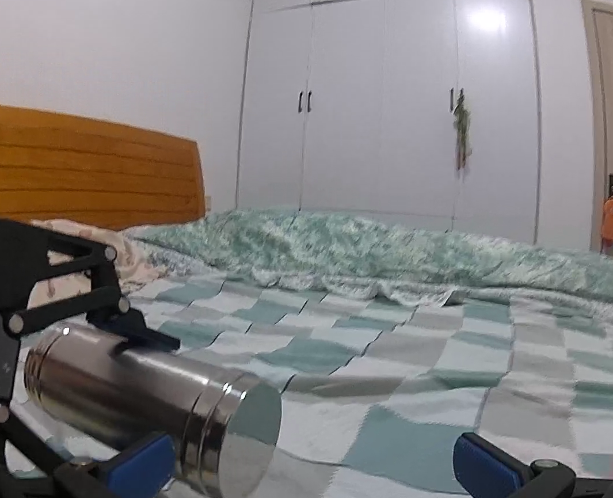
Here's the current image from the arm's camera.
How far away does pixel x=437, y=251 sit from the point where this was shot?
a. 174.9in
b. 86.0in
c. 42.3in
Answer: c.
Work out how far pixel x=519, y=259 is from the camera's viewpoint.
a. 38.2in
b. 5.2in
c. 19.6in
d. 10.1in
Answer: a.
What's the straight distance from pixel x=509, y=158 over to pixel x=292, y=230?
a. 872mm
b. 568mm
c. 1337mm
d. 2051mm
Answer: c.
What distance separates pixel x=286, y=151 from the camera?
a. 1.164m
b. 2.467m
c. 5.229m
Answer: b.
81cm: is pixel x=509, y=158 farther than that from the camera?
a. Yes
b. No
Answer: a.
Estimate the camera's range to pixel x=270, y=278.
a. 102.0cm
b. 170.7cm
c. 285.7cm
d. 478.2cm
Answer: a.
